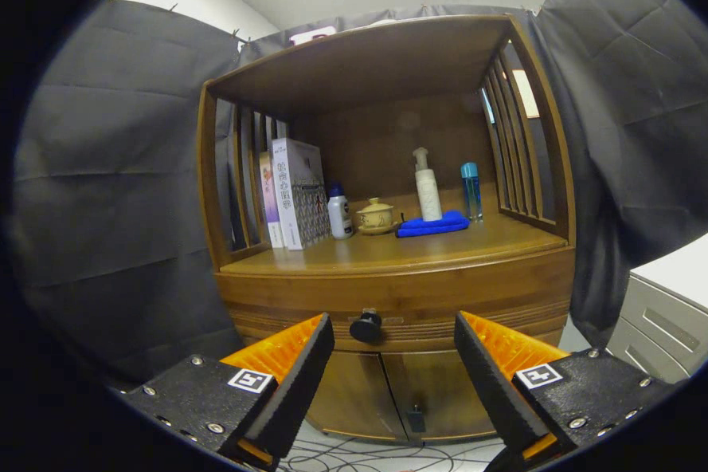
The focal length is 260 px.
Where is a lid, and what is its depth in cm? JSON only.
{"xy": [377, 205], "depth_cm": 55.6}
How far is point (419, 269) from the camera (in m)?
0.308
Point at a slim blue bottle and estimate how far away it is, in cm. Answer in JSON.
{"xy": [468, 171], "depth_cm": 52.8}
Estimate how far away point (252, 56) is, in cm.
115.4
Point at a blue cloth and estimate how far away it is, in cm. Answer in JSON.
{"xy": [451, 222], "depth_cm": 47.6}
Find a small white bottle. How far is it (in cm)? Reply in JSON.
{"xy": [338, 209], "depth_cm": 53.7}
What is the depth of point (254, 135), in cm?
50.3
